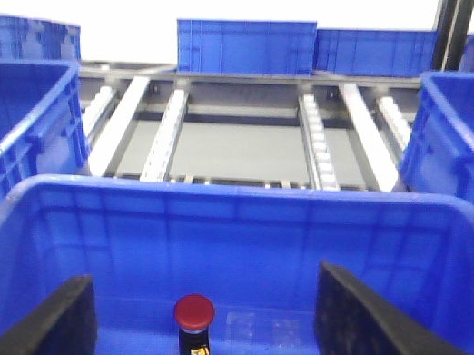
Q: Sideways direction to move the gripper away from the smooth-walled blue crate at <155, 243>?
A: right
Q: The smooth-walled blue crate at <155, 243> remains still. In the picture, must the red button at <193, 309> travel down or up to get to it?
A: up
